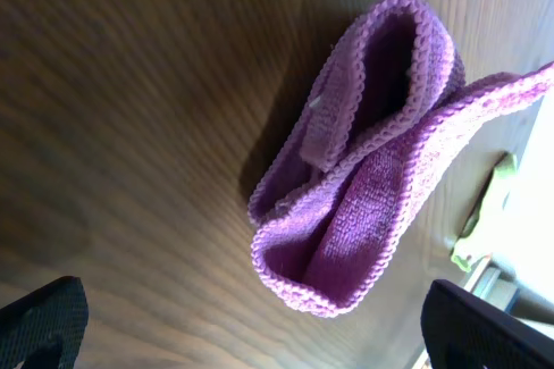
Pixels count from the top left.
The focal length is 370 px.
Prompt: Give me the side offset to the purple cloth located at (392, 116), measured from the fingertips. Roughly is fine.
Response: 4 cm to the right

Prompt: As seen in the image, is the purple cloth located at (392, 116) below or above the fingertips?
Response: above

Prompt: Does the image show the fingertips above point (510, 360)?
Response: yes

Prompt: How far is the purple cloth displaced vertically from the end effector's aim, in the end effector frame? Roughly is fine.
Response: 4 cm up

